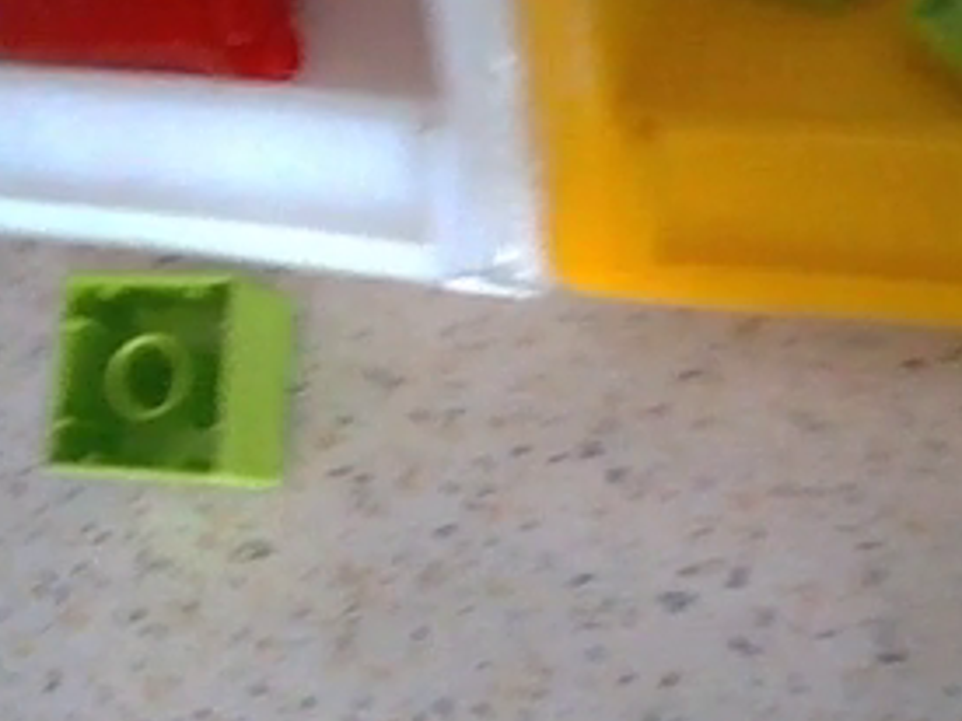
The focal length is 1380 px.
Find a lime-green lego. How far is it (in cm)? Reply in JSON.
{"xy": [169, 358], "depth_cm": 21.6}
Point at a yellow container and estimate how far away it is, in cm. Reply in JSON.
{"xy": [753, 155], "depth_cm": 16.5}
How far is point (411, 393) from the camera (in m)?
0.223
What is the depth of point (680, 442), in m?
0.210
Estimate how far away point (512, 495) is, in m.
0.216
